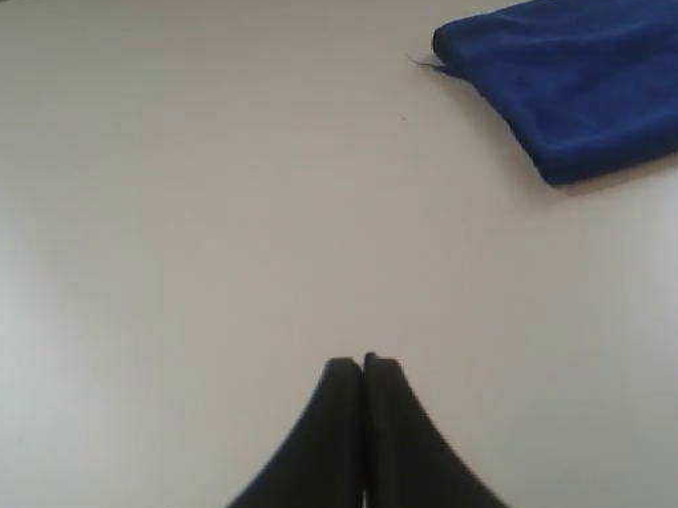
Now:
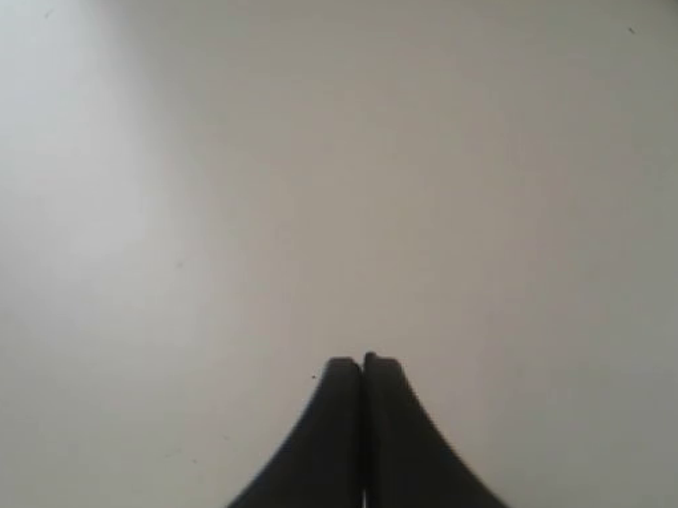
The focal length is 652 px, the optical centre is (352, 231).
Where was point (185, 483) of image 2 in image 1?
out of view
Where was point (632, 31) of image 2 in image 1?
[404, 119]
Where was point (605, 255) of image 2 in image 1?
[410, 330]
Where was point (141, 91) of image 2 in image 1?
out of view
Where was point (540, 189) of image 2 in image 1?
[348, 282]
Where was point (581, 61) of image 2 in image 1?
[367, 155]
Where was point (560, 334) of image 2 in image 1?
hidden
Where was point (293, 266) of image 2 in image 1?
[135, 417]
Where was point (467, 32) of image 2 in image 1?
[266, 148]
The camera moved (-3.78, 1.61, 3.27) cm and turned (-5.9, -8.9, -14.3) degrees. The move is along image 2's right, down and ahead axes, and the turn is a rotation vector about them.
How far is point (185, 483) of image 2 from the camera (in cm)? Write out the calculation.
In image 1: out of view, so can't triangulate
Depth by eye ≈ 21.7 cm
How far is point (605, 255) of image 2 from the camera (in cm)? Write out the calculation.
In image 1: (410, 330)
Lens distortion: small
Without the rotation = (410, 330) rotated by (5.9, 8.9, 14.3) degrees = (494, 288)
Shift in x = 494 - 605 = -111 px
Pixels from centre = 494 - 352 = 142 px
Depth = (focal length * move right - pixels from centre * move ahead) / shift = (652 * (-3.78) - 142 * 3.27) / (-111) = (-2464.56 - 464.34) / (-111) = -2928.9 / (-111) = 26.4 cm
